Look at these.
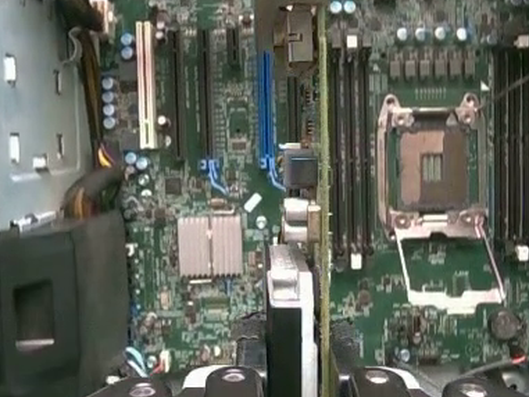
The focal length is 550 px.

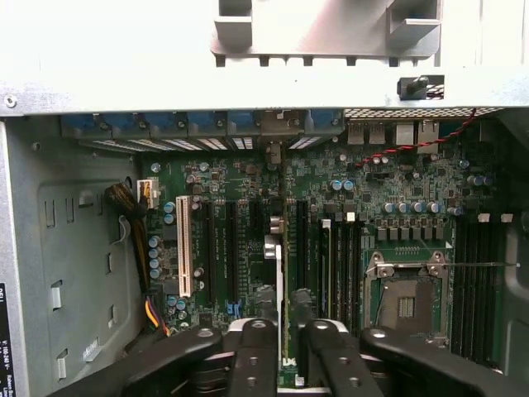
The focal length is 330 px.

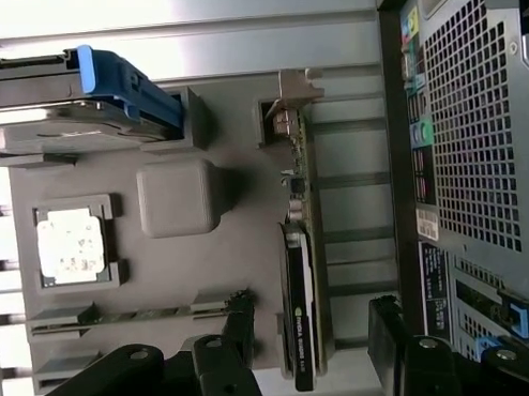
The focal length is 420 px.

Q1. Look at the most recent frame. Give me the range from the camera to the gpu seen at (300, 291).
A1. 227 mm

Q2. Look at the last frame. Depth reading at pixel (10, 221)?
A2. 316 mm

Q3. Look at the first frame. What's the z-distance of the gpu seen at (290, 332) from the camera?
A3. 129 mm

